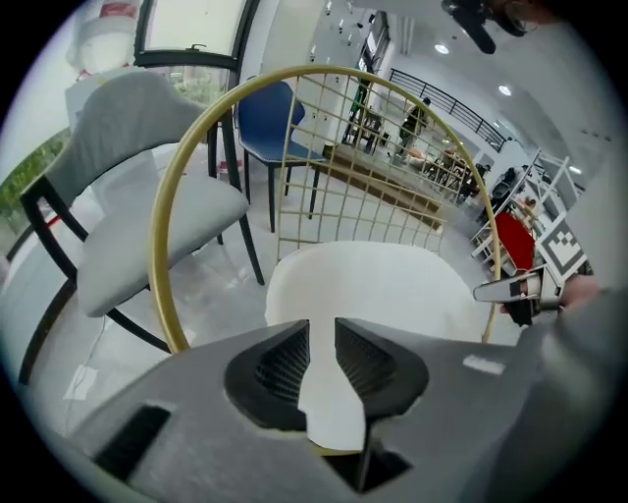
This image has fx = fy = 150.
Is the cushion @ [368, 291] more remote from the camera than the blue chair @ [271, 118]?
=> No.
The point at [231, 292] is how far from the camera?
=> That's 57.1 cm.
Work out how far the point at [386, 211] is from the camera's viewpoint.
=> The depth is 144.5 cm.
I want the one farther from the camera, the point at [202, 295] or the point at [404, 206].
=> The farther one is the point at [404, 206].
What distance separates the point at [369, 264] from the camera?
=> That's 24.9 cm.
